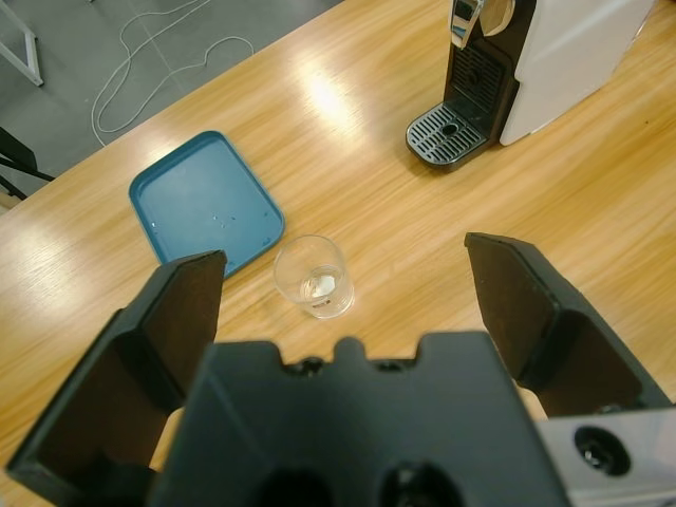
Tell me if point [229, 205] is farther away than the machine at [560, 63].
Yes.
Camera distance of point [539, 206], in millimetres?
367mm.
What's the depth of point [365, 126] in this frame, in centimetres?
45.1cm.
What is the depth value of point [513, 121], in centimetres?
35.4cm.
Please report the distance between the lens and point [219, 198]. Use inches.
17.7in.
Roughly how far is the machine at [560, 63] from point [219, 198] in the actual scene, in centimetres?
43.1cm.
